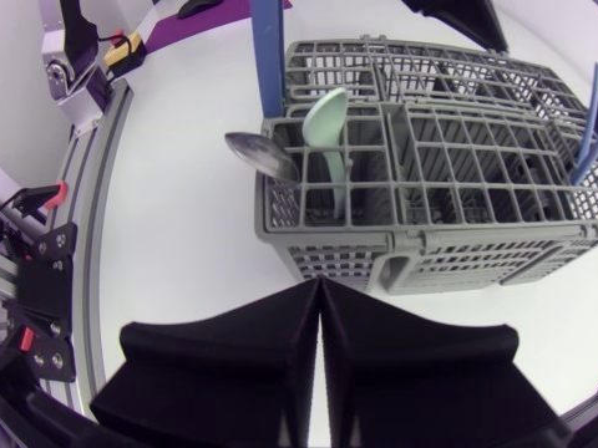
less depth (point [327, 135] vs point [143, 57]) = Point [327, 135]
less depth (point [269, 76] vs point [165, 153]) = Point [269, 76]
less depth (point [386, 299] vs point [152, 135]) = Point [386, 299]
depth at point [435, 286] = 7 inches
Distance (point [386, 299], point [327, 135]) = 6 inches
point [152, 135] ↔ point [435, 286] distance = 14 inches
